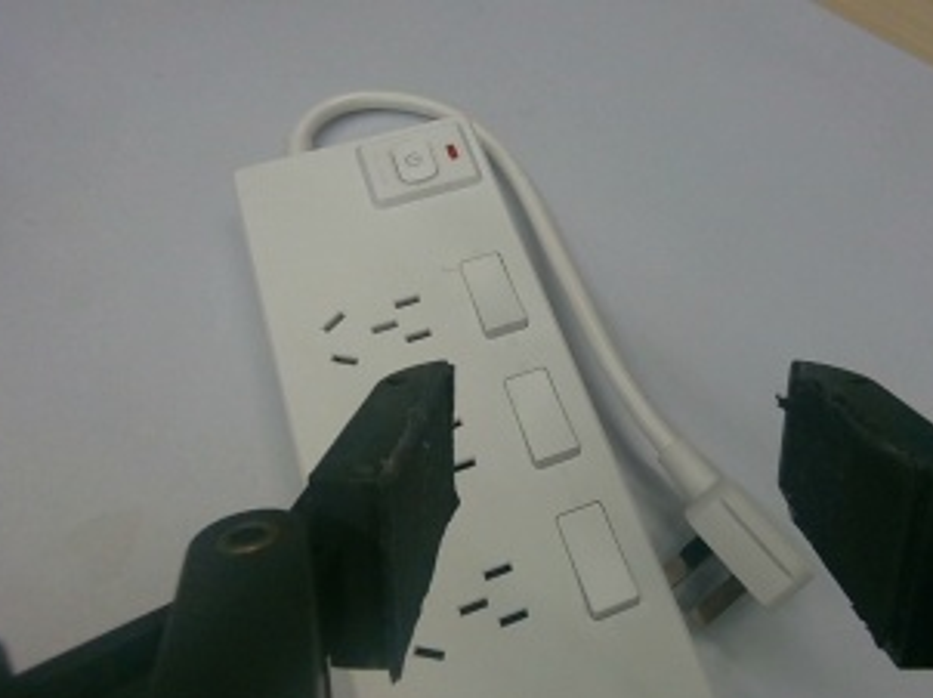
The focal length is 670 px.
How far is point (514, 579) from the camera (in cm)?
18.1
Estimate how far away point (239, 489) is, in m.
0.211
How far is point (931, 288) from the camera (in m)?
0.259
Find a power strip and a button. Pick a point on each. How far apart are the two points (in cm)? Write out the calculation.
Power strip: at (551, 656), depth: about 17.4 cm
Button: at (607, 582), depth: about 18.1 cm
Difference in the image plane: about 2.3 cm
Depth difference = 18.1 - 17.4 = 0.7 cm
Straight-line distance = sqrt(difference in the image plane^2 + depth difference^2) = sqrt(2.3^2 + 0.7^2) = 2.4 cm
